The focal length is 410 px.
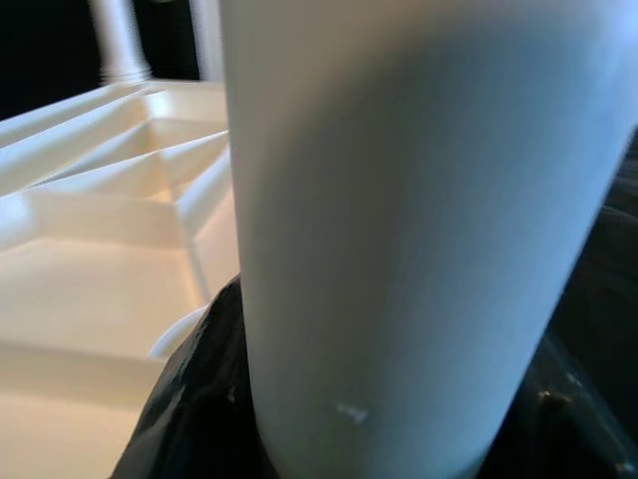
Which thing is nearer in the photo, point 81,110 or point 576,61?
point 576,61

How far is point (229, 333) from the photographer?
0.210ft

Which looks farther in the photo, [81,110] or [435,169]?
[81,110]

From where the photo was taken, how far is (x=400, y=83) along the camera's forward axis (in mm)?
45

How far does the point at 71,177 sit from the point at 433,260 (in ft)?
0.99

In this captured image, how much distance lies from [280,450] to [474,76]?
0.184 ft

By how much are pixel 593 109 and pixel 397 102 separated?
23 millimetres

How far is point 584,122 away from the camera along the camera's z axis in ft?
0.15

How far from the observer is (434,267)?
0.05m

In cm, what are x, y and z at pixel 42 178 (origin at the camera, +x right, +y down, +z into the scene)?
(-20.7, -4.1, 29.8)

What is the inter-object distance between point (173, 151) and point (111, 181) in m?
0.06

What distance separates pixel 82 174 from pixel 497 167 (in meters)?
0.31

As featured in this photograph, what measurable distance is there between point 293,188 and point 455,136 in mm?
21

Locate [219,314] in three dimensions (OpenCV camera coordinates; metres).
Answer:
(-0.017, 0.014, 0.068)

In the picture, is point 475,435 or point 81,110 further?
point 81,110

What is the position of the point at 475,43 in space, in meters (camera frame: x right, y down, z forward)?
(0.016, -0.020, 0.042)

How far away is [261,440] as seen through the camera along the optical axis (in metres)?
0.06

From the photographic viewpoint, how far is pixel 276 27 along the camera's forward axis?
0.155 feet

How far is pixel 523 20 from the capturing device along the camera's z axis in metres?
0.04

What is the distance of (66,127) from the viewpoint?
1.160 ft

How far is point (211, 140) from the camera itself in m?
0.36
